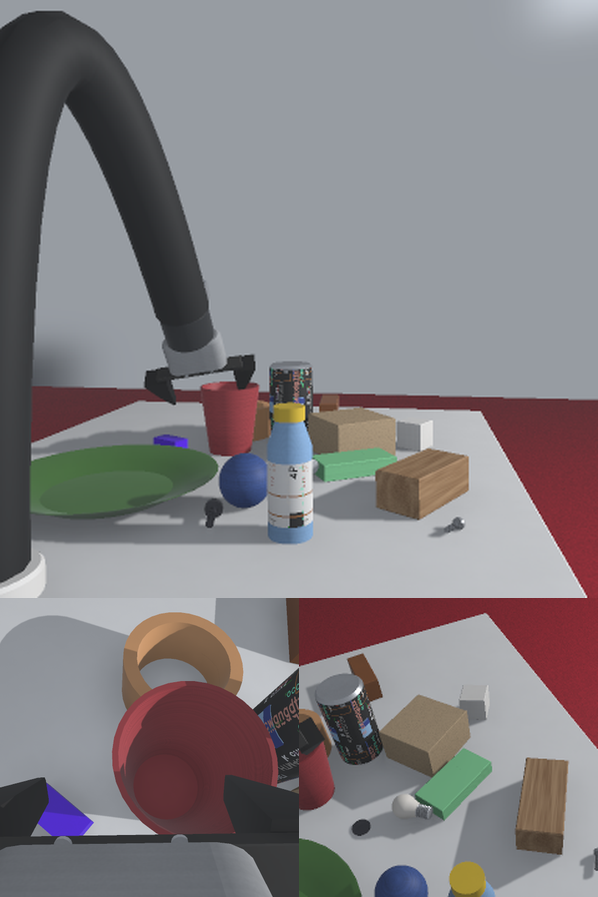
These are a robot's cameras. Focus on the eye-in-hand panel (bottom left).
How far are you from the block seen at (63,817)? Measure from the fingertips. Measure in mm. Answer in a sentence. The distance separating the block seen at (63,817) from the fingertips is 73 millimetres.
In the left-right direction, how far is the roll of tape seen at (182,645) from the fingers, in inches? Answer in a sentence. Taken left-right from the claw, the roll of tape seen at (182,645) is located 1.4 inches right.
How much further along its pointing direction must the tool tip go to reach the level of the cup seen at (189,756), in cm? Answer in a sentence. Ignoring sideways offset, the cup seen at (189,756) is ahead of the fingertips along the approach axis by 8.1 centimetres.
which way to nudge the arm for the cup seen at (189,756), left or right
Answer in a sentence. The side of the gripper that the cup seen at (189,756) is on is the right.
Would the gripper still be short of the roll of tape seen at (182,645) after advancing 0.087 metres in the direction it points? Yes.
